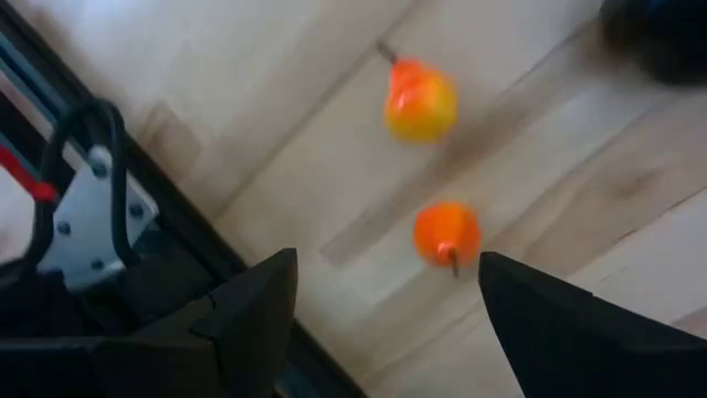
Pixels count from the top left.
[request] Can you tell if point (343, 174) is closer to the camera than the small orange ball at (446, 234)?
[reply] No.
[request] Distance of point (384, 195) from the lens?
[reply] 184 mm.
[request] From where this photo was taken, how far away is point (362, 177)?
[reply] 184 mm.
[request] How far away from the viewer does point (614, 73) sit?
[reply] 143 mm.
